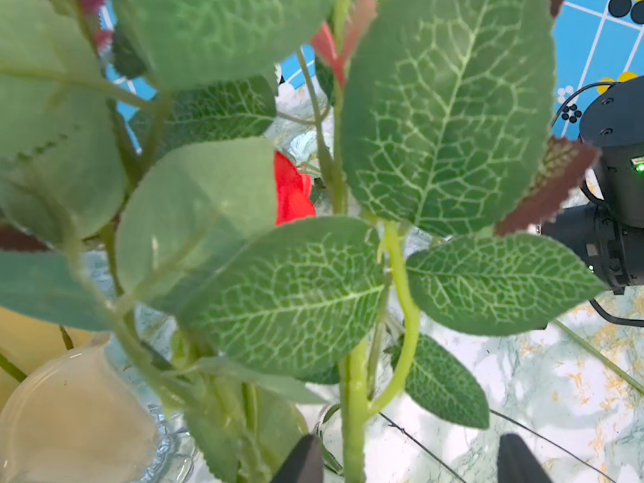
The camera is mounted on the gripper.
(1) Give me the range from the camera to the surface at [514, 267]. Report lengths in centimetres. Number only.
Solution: 7.4
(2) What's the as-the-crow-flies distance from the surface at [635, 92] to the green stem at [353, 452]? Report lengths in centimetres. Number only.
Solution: 22.6
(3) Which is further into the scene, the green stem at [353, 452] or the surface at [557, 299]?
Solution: green stem at [353, 452]
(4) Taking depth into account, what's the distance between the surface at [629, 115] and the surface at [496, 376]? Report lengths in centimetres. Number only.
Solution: 30.1
